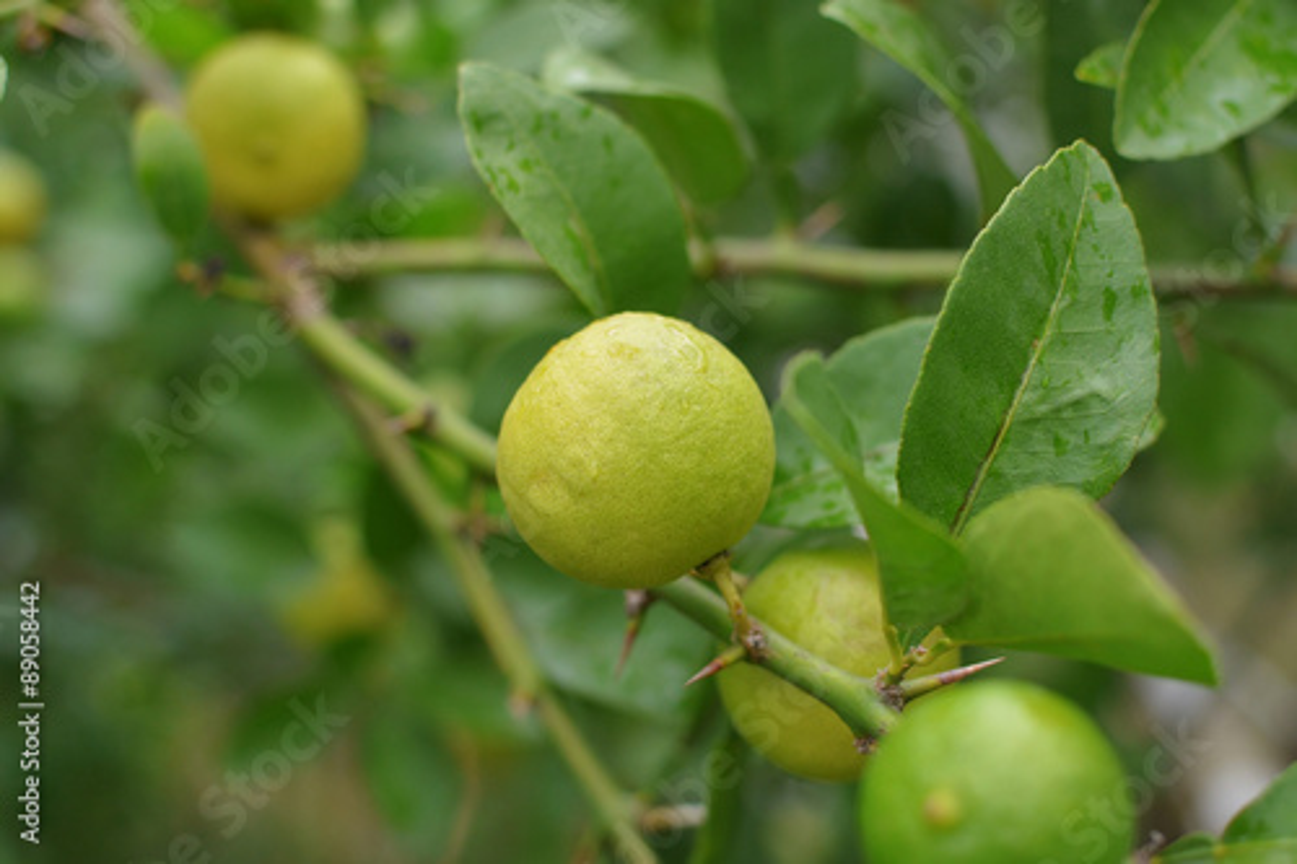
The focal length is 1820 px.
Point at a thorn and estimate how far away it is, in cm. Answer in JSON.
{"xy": [942, 678], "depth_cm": 27.1}
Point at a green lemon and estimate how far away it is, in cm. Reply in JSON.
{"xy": [636, 452], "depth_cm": 26.6}
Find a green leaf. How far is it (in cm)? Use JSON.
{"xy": [1038, 351], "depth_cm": 27.6}
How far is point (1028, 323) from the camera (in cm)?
27.4
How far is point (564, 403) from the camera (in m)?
0.27
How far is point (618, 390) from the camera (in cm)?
26.8
